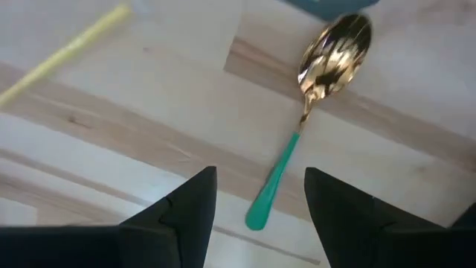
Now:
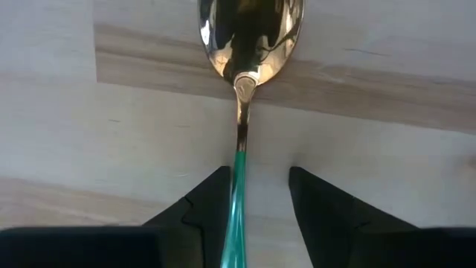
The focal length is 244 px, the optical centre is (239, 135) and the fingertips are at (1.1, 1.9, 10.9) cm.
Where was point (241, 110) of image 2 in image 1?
[306, 111]
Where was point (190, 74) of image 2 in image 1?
[280, 81]
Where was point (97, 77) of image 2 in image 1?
[224, 67]
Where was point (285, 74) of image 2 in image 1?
[337, 96]
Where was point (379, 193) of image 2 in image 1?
[365, 178]
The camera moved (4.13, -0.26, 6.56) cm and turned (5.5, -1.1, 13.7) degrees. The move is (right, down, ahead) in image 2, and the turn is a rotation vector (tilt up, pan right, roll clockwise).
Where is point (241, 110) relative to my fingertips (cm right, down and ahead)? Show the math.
Same point in image 1: (306, 111)
Lens distortion: small
With the camera's turn undone = (306, 111) rotated by (-5.5, 1.1, -13.7) degrees = (306, 119)
Shift in x = 306 - 241 = 65 px
Pixels from centre = 306 - 239 = 67 px
Depth = (focal length * move right - pixels from centre * move ahead) / shift = (244 * 4.13 - 67 * 6.56) / 65 = (1007.72 - 439.52) / 65 = 568.2 / 65 = 8.7 cm
Right of the camera = (x - centre x) * depth / focal length = (241 - 239) * 8.7 / 244 = 0.1 cm
Down from the camera = (y - centre y) * depth / focal length = (110 - 135) * 8.7 / 244 = -0.9 cm
Offset = (right, down, depth) - fingertips = (0.1, -0.9, 8.7) - (1.1, 1.9, 10.9) = (-1.0, -2.8, -2.2) cm
Between the fingers? no
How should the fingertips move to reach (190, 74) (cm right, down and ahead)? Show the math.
Same point in image 1: (280, 81)
Lens distortion: small
With the camera's turn undone = (280, 81) rotated by (-5.5, 1.1, -13.7) degrees = (273, 96)
Shift in x = 273 - 190 = 83 px
Pixels from centre = 273 - 239 = 34 px
Depth = (focal length * move right - pixels from centre * move ahead) / shift = (244 * 4.13 - 34 * 6.56) / 83 = (1007.72 - 223.04) / 83 = 784.68 / 83 = 9.5 cm
Right of the camera = (x - centre x) * depth / focal length = (190 - 239) * 9.5 / 244 = -1.9 cm
Down from the camera = (y - centre y) * depth / focal length = (74 - 135) * 9.5 / 244 = -2.4 cm
Offset = (right, down, depth) - fingertips = (-1.9, -2.4, 9.5) - (1.1, 1.9, 10.9) = (-3.0, -4.3, -1.4) cm
Between the fingers? no
